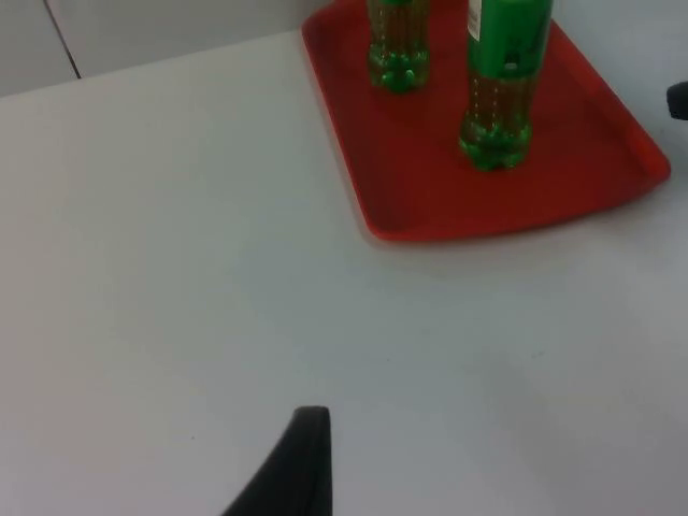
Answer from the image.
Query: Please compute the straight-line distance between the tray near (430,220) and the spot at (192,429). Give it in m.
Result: 0.246
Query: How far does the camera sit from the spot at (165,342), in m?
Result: 0.483
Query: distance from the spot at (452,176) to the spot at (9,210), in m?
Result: 0.389
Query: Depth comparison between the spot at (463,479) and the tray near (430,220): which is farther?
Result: tray near (430,220)
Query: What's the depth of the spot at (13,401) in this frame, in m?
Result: 0.460
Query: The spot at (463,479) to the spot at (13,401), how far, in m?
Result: 0.309
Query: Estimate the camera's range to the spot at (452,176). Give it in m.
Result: 0.571
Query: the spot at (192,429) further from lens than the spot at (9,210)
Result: no
